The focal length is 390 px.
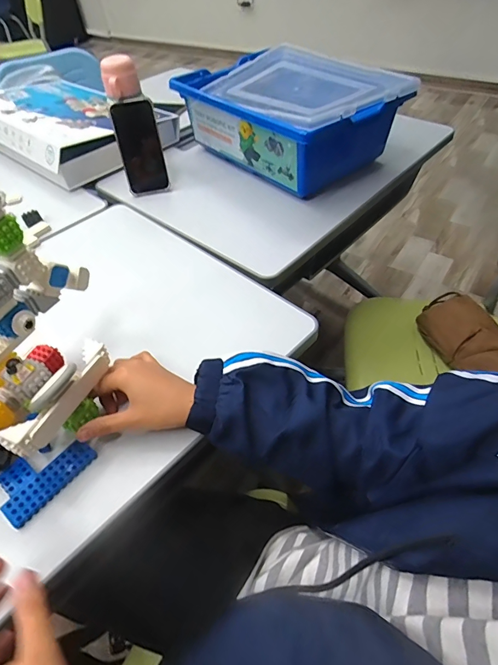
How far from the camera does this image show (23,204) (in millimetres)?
777

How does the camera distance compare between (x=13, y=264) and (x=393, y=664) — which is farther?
(x=13, y=264)

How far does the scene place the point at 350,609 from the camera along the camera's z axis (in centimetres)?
26.6

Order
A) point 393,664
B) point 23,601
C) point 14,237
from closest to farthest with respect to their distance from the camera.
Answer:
point 393,664 < point 23,601 < point 14,237

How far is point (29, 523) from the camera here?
384 millimetres

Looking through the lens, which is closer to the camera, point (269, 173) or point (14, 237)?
point (14, 237)

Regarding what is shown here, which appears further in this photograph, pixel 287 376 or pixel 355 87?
pixel 355 87

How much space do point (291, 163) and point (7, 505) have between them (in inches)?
24.88

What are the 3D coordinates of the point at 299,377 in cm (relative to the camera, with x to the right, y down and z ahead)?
(5.8, 5.2, 45.1)

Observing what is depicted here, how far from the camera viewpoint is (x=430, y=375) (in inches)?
31.76

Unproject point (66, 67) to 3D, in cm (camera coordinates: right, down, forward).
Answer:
(-61.9, -89.8, 132.1)

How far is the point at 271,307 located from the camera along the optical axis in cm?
58.5

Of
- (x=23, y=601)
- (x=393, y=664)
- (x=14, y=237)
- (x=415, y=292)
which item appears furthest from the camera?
(x=415, y=292)

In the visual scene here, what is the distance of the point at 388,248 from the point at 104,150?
53.39 inches

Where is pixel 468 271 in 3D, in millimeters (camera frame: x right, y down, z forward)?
(766, -213, 1360)

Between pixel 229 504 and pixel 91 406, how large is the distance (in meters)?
0.282

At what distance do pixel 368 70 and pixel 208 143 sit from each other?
13.41 inches

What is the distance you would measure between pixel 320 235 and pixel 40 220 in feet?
1.730

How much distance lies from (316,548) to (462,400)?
0.704 feet

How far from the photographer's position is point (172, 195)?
77.6 centimetres

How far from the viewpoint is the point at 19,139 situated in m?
0.825

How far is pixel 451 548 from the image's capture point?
234 mm

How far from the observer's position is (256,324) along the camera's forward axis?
1.987 feet
